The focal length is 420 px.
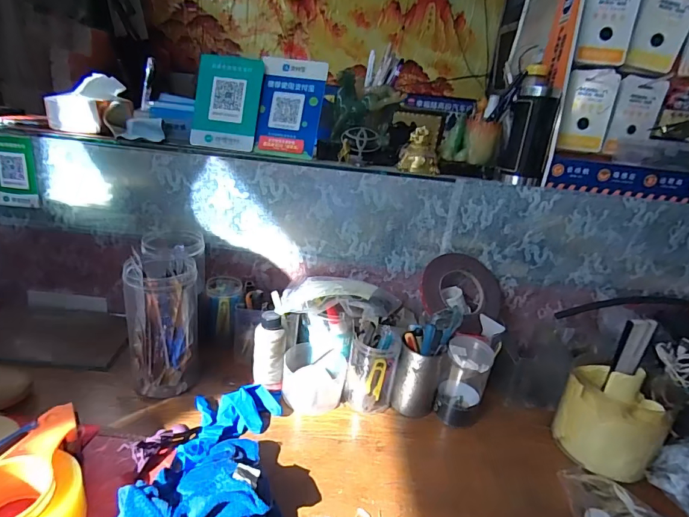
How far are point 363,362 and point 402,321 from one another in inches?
5.44

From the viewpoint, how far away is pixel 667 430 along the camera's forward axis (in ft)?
1.880

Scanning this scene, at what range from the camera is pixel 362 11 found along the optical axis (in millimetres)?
2184

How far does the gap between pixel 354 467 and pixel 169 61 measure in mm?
2417

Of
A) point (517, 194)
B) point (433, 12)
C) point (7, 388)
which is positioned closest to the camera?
point (7, 388)

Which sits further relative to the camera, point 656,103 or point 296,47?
point 296,47

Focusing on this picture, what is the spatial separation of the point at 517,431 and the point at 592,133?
507mm

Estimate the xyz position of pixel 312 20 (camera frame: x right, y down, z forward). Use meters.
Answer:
(-0.172, -1.262, 2.197)

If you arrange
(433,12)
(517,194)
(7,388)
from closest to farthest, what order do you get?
(7,388), (517,194), (433,12)

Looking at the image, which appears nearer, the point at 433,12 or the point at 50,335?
the point at 50,335

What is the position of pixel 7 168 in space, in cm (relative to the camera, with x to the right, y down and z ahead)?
(-58.0, -15.5, 67.8)

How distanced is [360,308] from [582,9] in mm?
599

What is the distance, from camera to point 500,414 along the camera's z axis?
667 millimetres

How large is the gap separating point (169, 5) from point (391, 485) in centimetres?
253.7

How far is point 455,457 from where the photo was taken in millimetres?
583

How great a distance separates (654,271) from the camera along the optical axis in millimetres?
761

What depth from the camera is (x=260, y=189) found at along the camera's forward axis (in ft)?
2.305

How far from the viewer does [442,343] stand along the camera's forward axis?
616 mm

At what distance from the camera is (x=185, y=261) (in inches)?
24.10

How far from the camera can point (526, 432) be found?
63.7 centimetres

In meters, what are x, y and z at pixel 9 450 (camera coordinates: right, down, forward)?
(-0.343, 0.197, 0.404)

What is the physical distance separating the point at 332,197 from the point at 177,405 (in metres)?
0.407
